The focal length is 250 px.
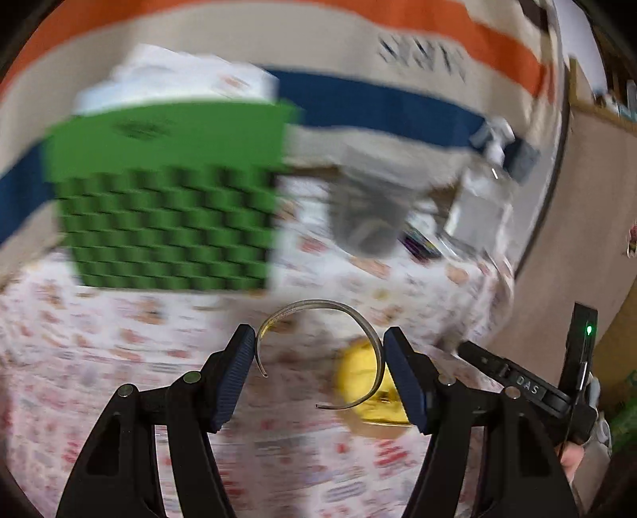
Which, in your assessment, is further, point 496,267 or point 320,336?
point 496,267

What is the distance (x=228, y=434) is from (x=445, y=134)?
414mm

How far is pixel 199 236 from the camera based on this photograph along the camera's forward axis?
0.466ft

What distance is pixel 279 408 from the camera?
0.761 ft

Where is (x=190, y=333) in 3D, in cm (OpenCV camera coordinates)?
(-12.5, 6.7, 21.3)

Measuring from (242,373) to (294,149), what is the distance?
0.23m

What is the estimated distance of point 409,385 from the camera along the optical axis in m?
0.08

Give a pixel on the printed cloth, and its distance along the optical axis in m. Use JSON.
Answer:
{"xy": [120, 359], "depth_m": 0.214}

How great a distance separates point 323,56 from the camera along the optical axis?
0.579 ft

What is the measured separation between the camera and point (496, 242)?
0.985ft

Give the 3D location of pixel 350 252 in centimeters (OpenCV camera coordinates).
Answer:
(3.4, -1.4, 24.9)

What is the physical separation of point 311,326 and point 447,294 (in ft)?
0.59

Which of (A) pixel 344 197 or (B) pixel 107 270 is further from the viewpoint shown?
(A) pixel 344 197

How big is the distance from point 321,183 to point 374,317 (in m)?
0.18

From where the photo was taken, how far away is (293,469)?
17.3cm

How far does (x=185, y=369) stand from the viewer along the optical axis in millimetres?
240

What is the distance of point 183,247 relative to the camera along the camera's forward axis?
0.471 ft

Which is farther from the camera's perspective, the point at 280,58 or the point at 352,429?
the point at 352,429

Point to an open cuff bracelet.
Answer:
(350, 339)
